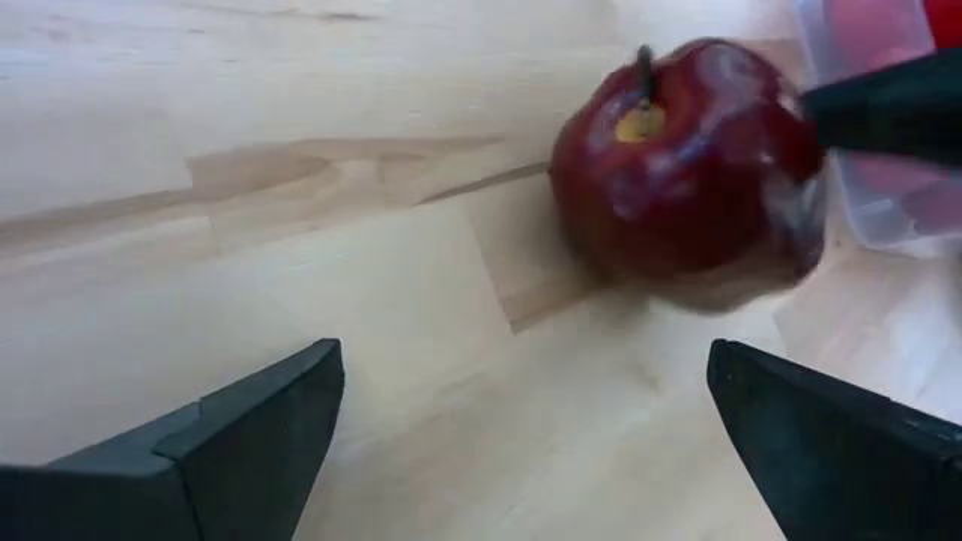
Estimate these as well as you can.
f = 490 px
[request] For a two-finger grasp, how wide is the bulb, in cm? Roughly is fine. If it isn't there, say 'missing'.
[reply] missing
[request] How wide should I open the fingers to get around the apple, in cm? Roughly is fine. If it isn't there, say 'missing'.
[reply] Around 7 centimetres across.
